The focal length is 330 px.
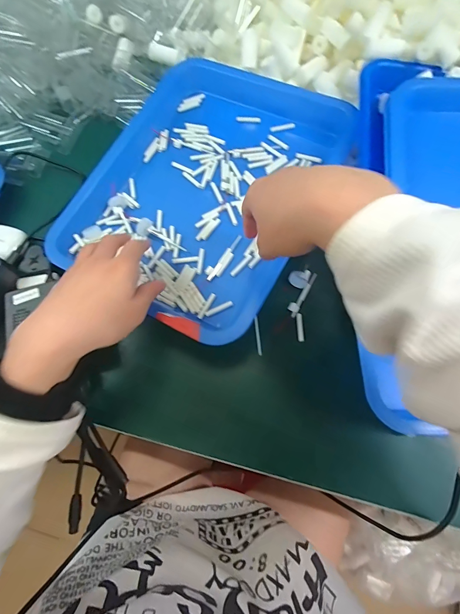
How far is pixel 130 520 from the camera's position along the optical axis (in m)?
0.420

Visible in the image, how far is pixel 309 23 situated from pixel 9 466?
57.2cm

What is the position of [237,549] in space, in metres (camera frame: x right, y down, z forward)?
(0.009, 0.299, 0.405)

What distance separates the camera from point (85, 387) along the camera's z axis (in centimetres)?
34.1

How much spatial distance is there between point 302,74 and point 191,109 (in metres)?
0.151

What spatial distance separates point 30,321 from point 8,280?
0.179 m

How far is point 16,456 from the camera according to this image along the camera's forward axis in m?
0.216

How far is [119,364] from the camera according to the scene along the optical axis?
36.0cm

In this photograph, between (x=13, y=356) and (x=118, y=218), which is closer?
(x=13, y=356)

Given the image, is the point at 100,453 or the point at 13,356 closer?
the point at 13,356

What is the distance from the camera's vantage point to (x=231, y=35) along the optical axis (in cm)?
45.1

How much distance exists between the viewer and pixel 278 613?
312 mm

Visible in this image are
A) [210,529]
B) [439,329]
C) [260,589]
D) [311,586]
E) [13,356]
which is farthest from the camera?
[210,529]

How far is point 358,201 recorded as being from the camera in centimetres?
16.0

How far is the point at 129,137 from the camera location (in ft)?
1.382

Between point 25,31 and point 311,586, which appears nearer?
point 311,586

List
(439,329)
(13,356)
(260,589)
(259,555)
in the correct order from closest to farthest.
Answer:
(439,329) → (13,356) → (260,589) → (259,555)

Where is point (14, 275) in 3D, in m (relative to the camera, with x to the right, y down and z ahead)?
(-0.242, -0.036, 0.368)

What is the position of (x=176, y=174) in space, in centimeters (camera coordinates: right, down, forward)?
(-6.7, -16.8, 41.5)

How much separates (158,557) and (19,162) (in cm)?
50.7

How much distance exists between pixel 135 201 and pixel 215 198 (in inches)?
3.98

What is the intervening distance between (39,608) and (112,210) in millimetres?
429

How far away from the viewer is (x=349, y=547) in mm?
627
